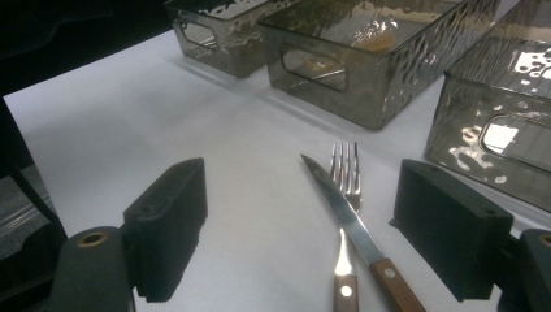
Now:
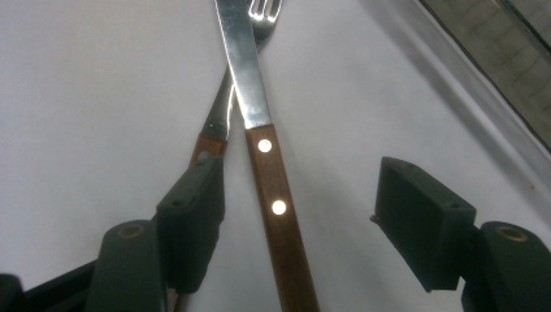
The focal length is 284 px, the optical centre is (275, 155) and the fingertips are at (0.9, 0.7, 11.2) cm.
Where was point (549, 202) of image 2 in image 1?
out of view
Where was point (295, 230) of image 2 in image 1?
out of view
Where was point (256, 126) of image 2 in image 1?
[376, 261]
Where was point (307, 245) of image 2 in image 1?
out of view
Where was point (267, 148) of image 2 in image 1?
[392, 275]
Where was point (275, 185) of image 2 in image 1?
[408, 300]
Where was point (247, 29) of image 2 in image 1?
[345, 200]
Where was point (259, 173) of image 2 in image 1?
[393, 295]
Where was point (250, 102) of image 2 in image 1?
[364, 246]
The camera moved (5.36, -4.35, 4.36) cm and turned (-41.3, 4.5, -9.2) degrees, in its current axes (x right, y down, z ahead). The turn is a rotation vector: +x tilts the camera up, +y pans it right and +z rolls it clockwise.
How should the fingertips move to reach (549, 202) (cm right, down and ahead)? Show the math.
Same point in image 1: out of view, so can't triangulate
Depth by eye: about 13.5 cm
Right of the camera: about 13.2 cm
Down from the camera: about 2.2 cm
Offset = (right, down, depth) - fingertips = (13.2, 2.2, 13.5) - (0.9, 0.7, 11.2) = (12.3, 1.5, 2.3) cm
Would the fingertips close on that exact spot? no
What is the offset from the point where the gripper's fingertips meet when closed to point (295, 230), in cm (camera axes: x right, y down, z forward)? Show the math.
Same point in image 1: out of view, so can't triangulate
Depth by eye: about 12.3 cm
Right of the camera = (x - centre x) * depth / focal length = (295 - 275) * 12.3 / 284 = 0.9 cm
Down from the camera = (y - centre y) * depth / focal length = (230 - 155) * 12.3 / 284 = 3.2 cm
Offset = (right, down, depth) - fingertips = (0.9, 3.2, 12.3) - (0.9, 0.7, 11.2) = (0.0, 2.5, 1.1) cm
Would the fingertips close on that exact spot? no
